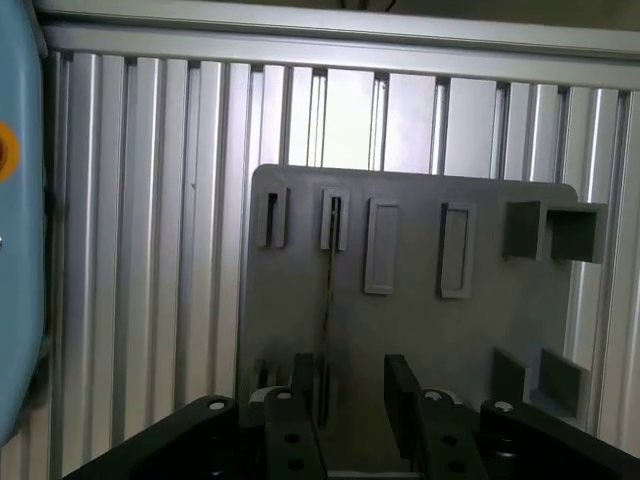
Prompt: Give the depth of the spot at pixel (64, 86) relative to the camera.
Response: about 248 mm

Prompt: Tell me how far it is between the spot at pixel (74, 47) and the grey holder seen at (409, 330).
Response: about 277 mm

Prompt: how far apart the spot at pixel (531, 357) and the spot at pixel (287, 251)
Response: about 171 mm

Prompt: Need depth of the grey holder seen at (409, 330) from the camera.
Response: about 249 mm

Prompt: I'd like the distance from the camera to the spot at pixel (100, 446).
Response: about 256 mm

